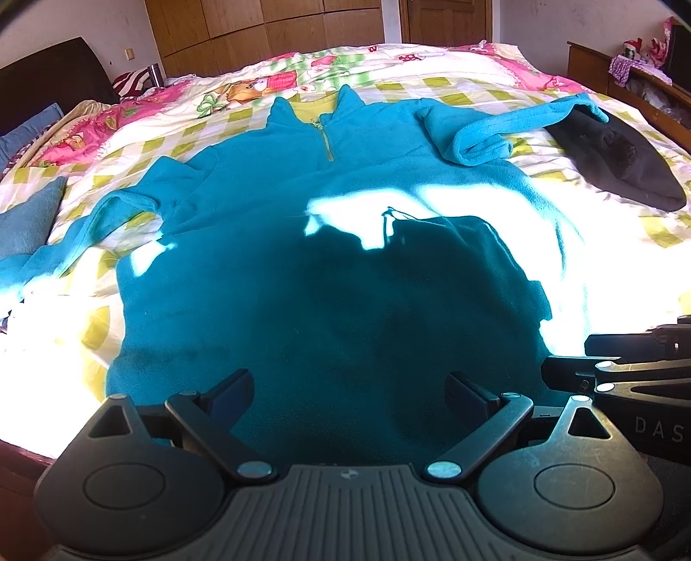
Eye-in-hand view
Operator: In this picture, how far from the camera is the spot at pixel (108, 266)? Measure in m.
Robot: 0.292m from the camera.
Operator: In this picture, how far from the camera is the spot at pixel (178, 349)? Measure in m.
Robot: 0.219m from the camera.
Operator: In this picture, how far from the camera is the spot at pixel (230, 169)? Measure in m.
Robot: 0.390m from the camera.
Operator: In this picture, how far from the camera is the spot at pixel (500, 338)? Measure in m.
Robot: 0.215m from the camera.
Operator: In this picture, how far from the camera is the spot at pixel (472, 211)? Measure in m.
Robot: 0.285m from the camera.
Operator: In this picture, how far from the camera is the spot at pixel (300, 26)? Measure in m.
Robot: 1.634m from the camera.
